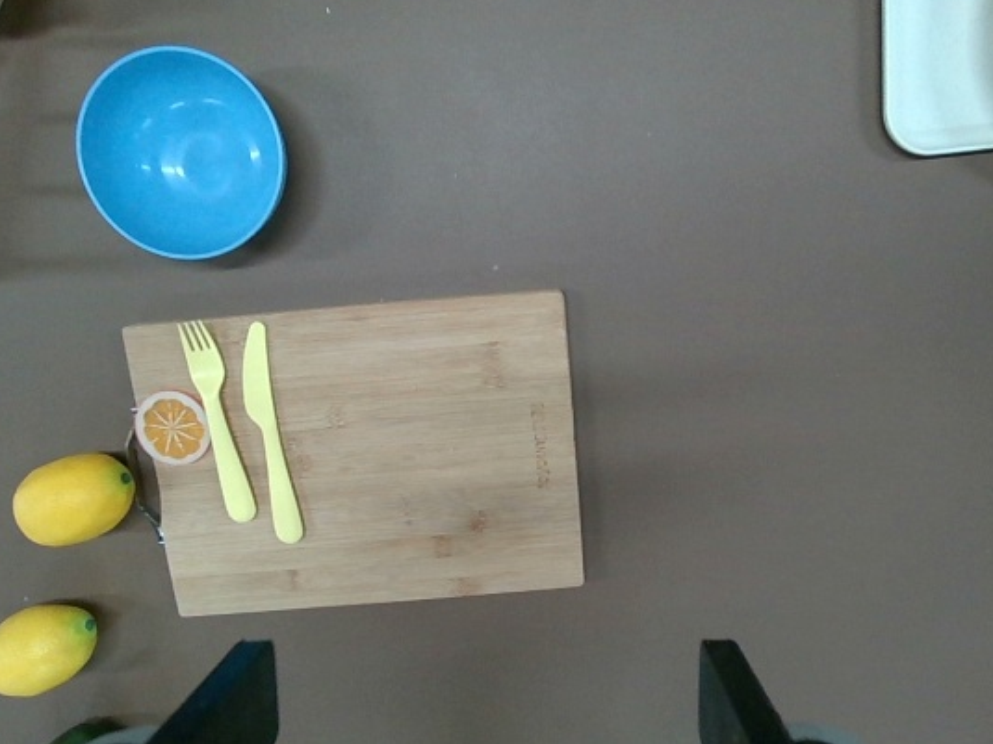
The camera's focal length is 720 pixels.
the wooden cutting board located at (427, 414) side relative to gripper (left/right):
left
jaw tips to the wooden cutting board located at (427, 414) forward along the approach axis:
387 millimeters
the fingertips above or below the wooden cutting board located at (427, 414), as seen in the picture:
below
